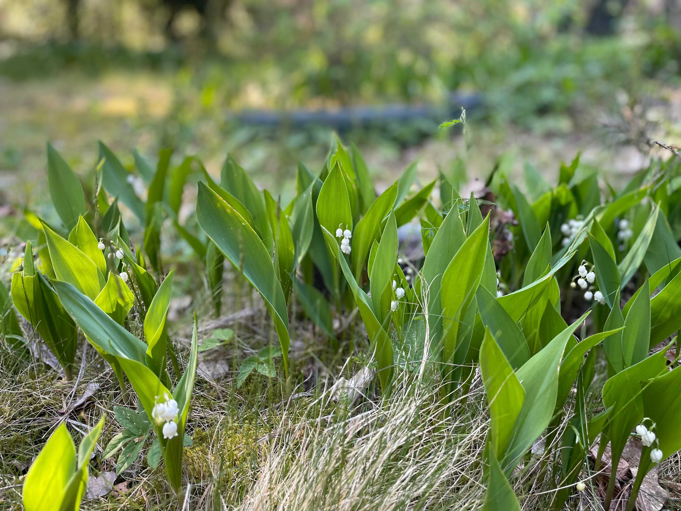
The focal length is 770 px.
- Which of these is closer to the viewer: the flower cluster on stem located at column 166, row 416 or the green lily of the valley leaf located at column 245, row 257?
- The flower cluster on stem.
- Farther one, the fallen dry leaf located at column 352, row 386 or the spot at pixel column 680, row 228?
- The spot at pixel column 680, row 228.
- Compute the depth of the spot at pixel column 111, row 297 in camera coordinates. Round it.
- 56 cm.
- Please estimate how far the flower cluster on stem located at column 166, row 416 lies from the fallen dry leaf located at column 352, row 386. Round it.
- 17 cm.
